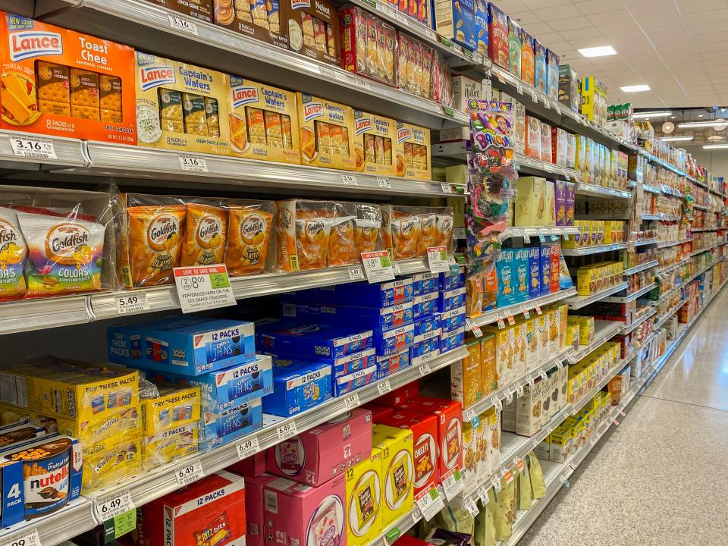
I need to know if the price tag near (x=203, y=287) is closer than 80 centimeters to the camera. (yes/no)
No.
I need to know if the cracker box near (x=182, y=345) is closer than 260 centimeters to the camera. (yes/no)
Yes.
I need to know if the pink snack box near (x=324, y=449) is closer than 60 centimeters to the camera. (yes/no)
No.
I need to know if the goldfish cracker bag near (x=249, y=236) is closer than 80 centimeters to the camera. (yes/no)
No.
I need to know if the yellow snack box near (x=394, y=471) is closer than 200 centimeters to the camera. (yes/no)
Yes.
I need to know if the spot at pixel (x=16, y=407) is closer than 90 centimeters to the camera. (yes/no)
No.
